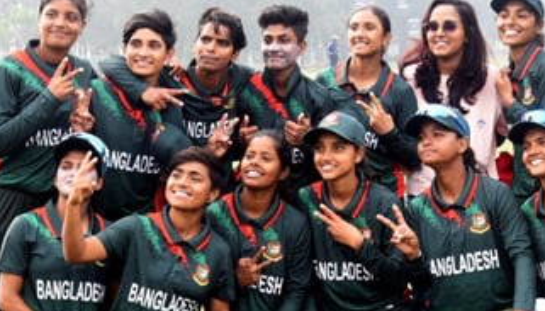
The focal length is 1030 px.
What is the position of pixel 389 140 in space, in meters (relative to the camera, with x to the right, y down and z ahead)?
(0.60, -0.08, 5.43)

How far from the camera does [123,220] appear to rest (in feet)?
15.8

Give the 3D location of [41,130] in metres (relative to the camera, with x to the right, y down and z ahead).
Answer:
(-1.15, -0.13, 5.06)

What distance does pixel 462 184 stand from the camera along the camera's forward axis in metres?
5.08

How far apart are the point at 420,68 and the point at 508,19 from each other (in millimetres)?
542

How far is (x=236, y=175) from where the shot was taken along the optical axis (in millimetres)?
5715

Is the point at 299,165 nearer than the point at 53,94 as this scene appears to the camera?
No

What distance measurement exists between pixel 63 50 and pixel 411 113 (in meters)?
1.88

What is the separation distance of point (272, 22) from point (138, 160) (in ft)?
3.51

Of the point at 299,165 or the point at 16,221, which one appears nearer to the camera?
the point at 16,221

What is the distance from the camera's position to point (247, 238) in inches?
205

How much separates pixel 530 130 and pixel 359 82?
1.16 meters

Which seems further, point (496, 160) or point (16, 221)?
point (496, 160)

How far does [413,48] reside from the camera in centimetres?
597

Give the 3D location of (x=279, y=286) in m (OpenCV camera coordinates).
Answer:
(0.03, 0.66, 5.23)

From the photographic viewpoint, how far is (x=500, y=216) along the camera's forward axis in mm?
4987

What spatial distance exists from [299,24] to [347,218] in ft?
3.81

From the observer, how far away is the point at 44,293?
474 cm

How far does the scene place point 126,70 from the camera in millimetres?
5363

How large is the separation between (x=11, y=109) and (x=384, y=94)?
199 centimetres

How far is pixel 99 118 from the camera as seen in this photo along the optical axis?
5342 millimetres
